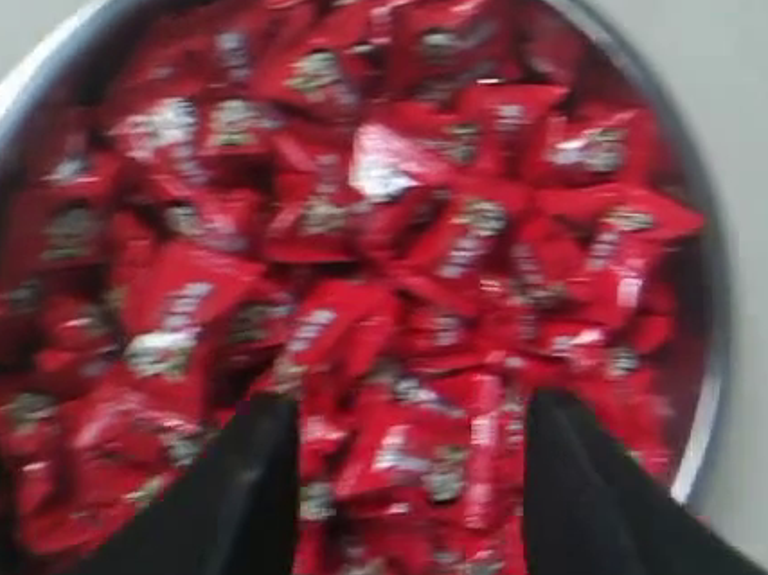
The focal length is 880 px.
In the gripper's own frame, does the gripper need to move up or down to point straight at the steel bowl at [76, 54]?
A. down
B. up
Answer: B.
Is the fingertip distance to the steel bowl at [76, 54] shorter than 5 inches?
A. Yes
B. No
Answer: B.
